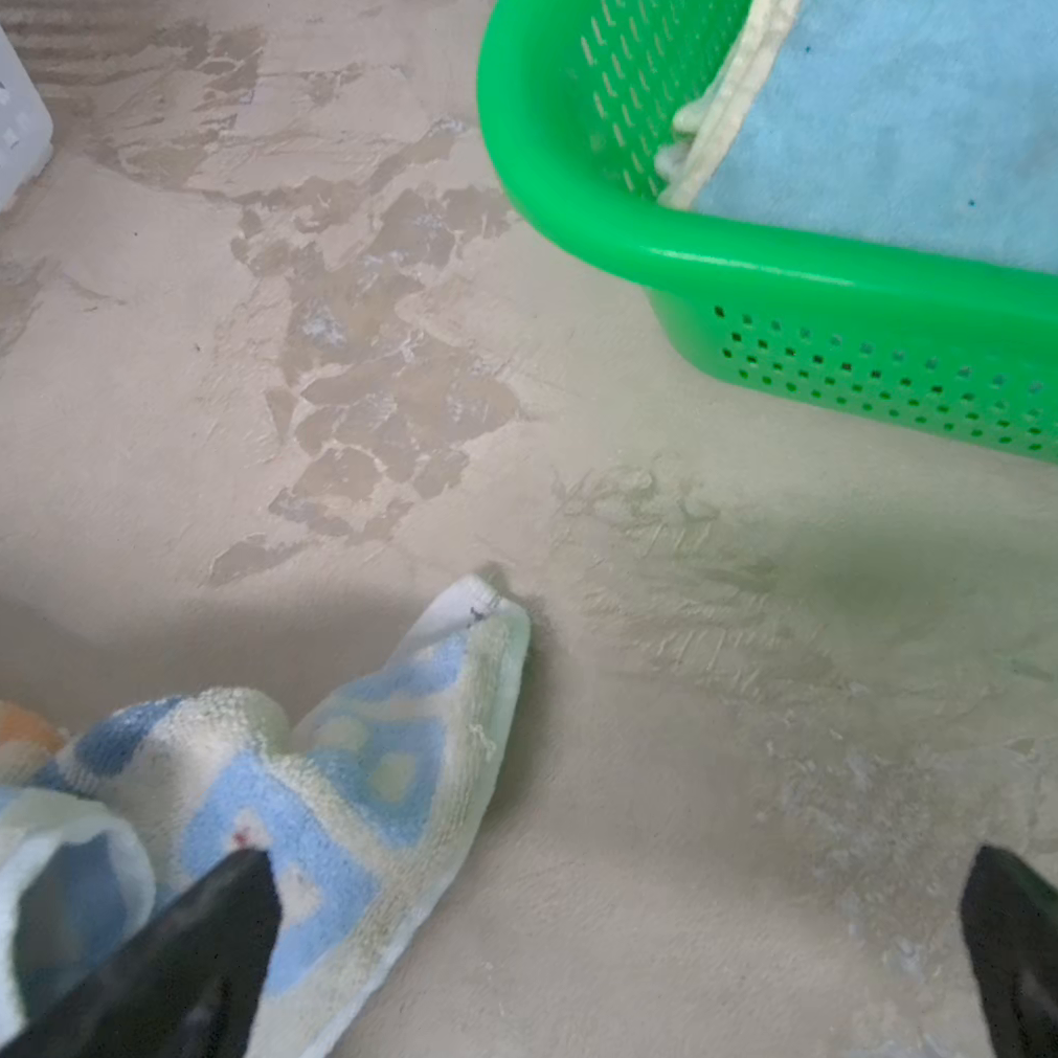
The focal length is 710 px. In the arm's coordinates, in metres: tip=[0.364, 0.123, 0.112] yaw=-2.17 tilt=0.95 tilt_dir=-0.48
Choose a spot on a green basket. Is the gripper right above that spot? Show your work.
Green basket: at (932, 280)
Going straight down, the gripper lands at: (678, 891)
Gap right in the image ≈ 0.057 m
Gap up in the image ≈ 0.087 m
Image right, in the arm's axes = (cos(yaw), sin(yaw)) = (cos(-2.17), sin(-2.17)) = (-0.564, -0.826)
Image up, in the arm's axes = (-sin(yaw), cos(yaw)) = (0.826, -0.564)
Move = gap right * image right + gap up * image up = 0.057 * (-0.564, -0.826) + 0.087 * (0.826, -0.564) = (0.040, -0.096) m
Target = tip + move = (0.364, 0.123) + (0.040, -0.096) = (0.404, 0.027) m
Length of the move = sqrt(0.040^2 + (-0.096)^2) = 0.104 m
Lined up (within 0.02 m)? 0.104 >= 0.02, so no
